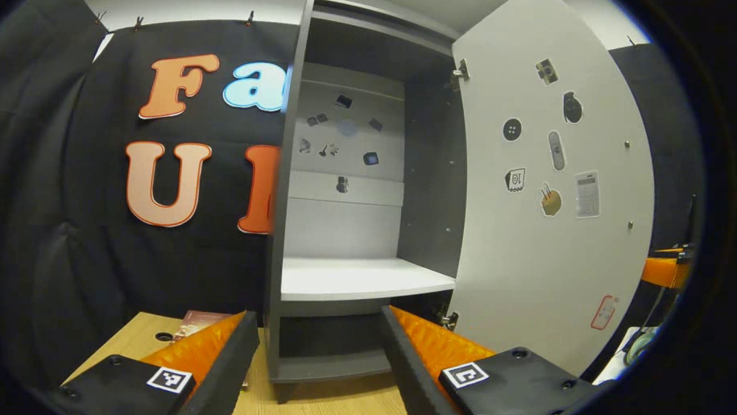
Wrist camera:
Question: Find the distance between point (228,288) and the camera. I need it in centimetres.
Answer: It's roughly 71 centimetres from the lens.

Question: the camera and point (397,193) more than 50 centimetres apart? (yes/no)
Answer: Yes.

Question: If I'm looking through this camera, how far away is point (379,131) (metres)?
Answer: It's roughly 0.74 metres from the lens.

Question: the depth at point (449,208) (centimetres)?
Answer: 56 centimetres, roughly.

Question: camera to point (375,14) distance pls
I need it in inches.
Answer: I'd say 17 inches.

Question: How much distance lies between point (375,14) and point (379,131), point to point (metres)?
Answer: My estimate is 0.39 metres.

